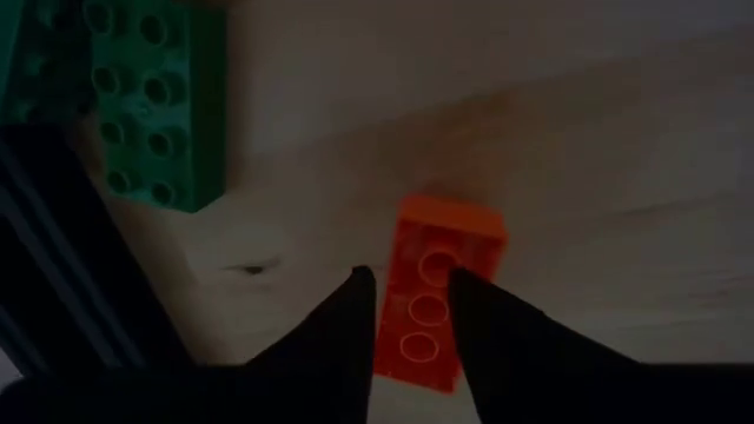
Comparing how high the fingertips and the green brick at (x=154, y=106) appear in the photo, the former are lower.
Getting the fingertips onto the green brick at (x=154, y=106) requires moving 7.8 cm to the left, 4.7 cm up and 2.3 cm forward.
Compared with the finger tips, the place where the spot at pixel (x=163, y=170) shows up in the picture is higher.
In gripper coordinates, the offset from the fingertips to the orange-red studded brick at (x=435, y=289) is 0.6 cm to the right, 0.3 cm down and 0.1 cm forward.
